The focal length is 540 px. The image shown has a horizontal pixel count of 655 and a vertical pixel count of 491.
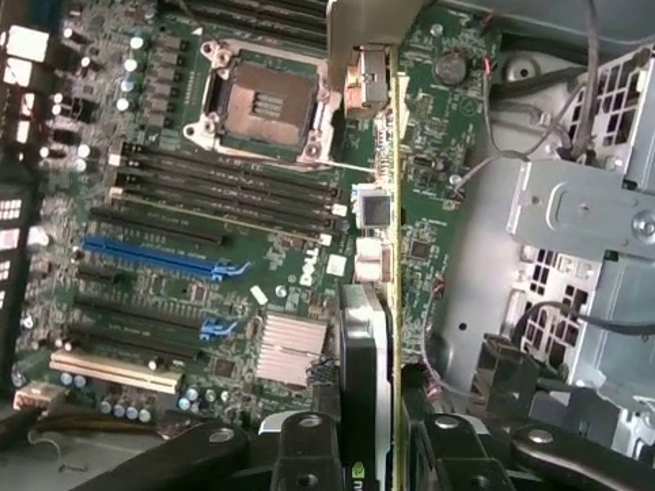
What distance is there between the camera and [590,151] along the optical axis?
11.81 inches

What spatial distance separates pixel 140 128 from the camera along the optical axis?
1.171 feet

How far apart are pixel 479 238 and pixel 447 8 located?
6.27 inches

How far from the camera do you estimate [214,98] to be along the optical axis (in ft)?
1.16

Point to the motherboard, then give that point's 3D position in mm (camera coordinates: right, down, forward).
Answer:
(219, 231), at (-73, -9, 364)

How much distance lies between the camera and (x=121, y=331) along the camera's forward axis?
1.221 ft

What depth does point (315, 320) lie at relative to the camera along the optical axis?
37.1 cm

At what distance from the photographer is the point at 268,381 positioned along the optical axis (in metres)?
0.38

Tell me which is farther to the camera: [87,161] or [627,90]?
[87,161]

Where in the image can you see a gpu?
[364, 340]

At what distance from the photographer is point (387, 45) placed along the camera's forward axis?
0.14 m

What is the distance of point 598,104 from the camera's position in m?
0.33

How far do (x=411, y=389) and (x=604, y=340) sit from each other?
0.671ft

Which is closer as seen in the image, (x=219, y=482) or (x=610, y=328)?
(x=219, y=482)

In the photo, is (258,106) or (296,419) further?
(258,106)

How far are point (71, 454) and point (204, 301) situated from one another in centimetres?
12.3

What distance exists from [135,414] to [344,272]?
0.568 ft

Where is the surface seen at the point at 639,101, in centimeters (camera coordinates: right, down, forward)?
(17.2, -7.9, 28.6)

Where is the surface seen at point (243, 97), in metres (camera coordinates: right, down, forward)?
(-0.056, -0.099, 0.354)
